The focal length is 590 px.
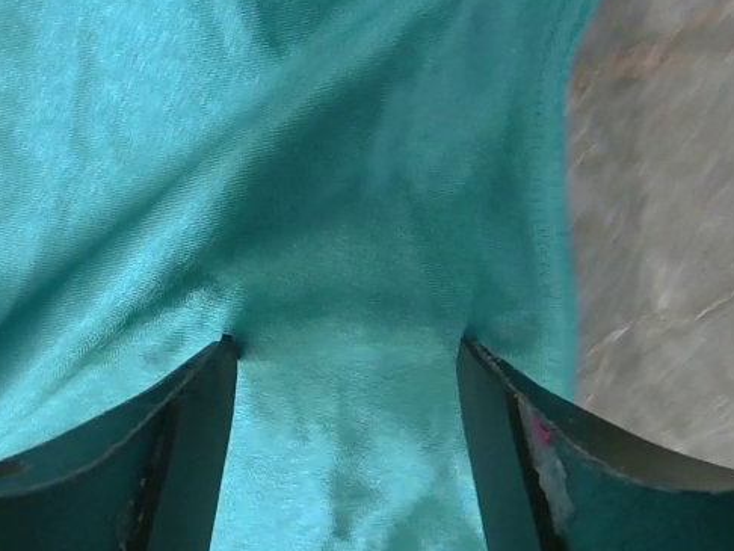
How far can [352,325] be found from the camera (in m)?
0.152

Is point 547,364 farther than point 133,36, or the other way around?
point 547,364

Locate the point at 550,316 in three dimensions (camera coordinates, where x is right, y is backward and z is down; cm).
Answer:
(4.6, -14.9, 1.0)

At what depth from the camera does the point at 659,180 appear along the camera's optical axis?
13.9 centimetres

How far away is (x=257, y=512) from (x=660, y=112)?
15.5 centimetres

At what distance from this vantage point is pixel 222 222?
0.469 ft

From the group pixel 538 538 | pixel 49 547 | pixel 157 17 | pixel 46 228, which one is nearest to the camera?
pixel 49 547

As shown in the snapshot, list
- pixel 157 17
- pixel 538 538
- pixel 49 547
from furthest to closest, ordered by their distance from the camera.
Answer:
pixel 157 17 > pixel 538 538 > pixel 49 547

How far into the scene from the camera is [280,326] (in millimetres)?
153

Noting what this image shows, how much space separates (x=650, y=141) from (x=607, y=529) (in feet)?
0.327

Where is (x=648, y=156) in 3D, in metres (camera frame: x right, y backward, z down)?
(0.065, -0.137, -0.028)

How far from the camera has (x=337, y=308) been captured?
0.150m

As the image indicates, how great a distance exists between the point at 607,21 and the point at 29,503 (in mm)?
135

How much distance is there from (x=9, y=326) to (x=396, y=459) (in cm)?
11.4

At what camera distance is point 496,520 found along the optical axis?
0.116m

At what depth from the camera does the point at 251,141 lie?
0.136 metres

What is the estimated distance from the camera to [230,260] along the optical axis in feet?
0.483

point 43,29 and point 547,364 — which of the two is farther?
point 547,364

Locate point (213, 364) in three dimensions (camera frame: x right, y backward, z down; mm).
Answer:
(-34, -129, 20)

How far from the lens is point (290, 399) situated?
0.162 m

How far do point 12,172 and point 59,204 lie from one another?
0.044 ft

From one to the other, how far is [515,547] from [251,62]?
4.36 inches
